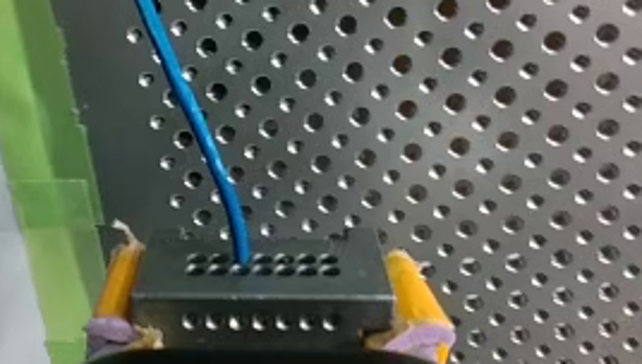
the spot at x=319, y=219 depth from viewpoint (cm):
33.5
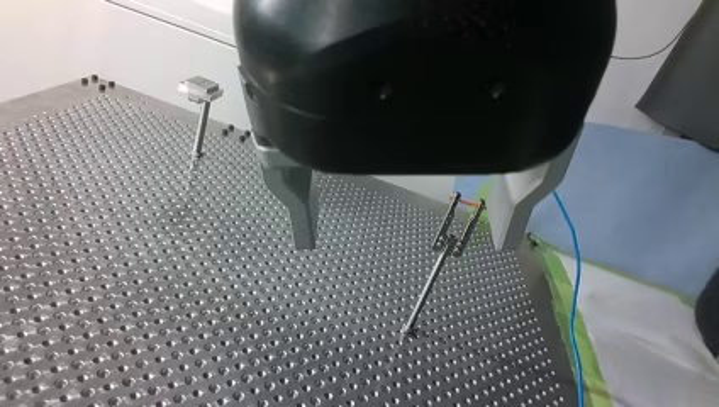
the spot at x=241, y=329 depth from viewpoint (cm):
48.3
